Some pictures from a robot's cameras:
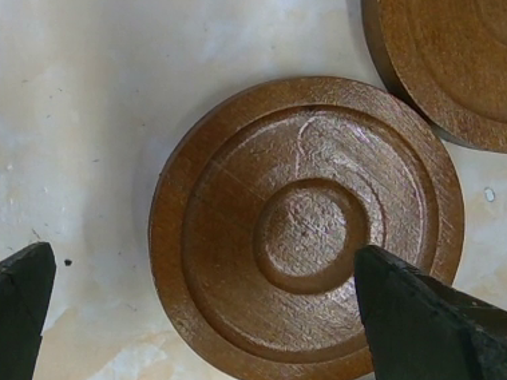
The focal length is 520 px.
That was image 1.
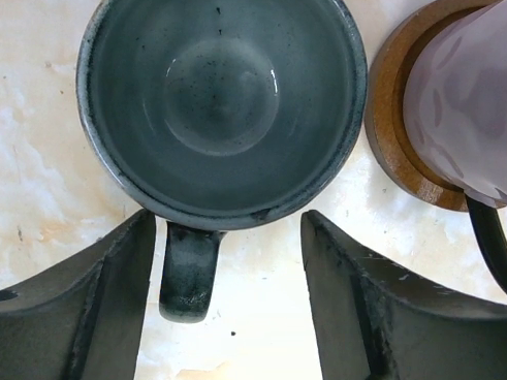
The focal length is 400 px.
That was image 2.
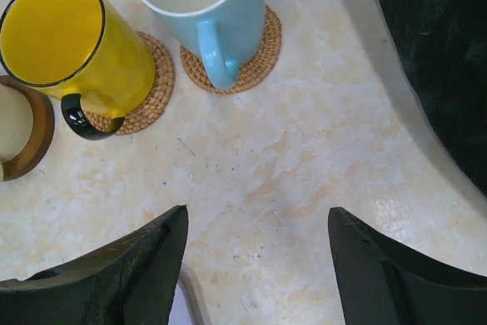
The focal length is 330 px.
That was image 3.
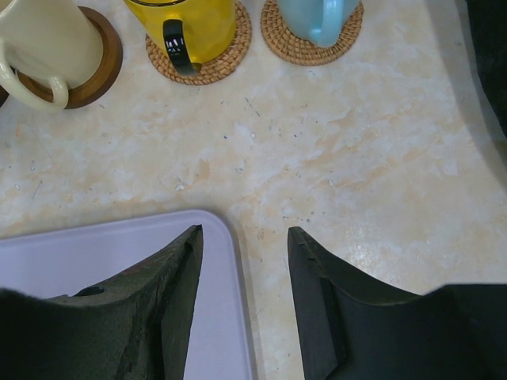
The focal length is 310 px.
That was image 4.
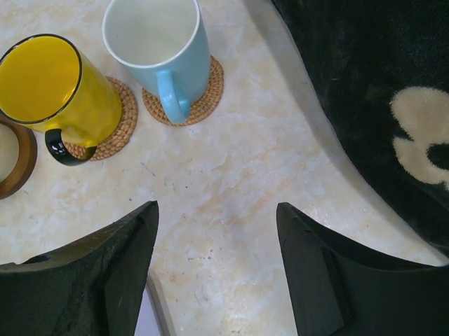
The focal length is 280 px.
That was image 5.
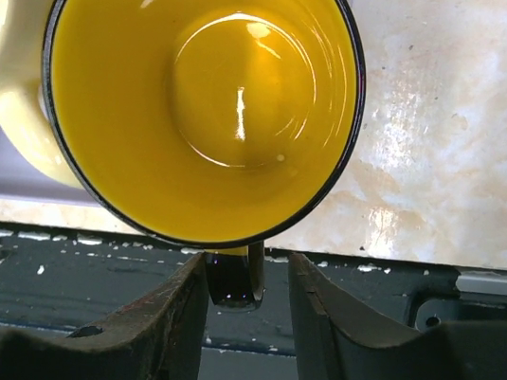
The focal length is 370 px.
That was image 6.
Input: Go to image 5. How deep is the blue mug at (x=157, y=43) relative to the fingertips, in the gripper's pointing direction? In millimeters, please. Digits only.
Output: 203
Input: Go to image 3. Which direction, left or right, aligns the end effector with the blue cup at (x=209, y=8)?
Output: left
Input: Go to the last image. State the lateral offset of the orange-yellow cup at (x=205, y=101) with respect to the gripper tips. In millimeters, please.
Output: left: 21
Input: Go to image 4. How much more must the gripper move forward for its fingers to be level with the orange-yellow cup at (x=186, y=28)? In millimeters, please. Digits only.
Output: 171
